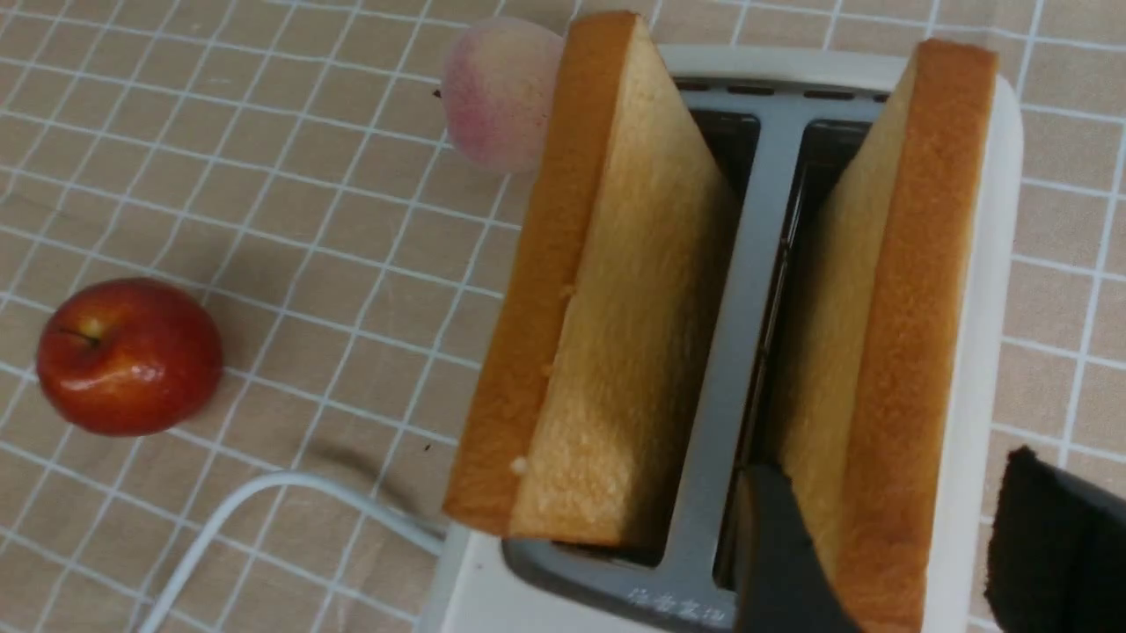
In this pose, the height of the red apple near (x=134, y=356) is 0.08 meters.
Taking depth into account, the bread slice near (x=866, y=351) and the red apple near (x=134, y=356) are 0.34 meters apart.
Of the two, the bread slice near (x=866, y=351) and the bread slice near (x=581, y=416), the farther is the bread slice near (x=581, y=416).
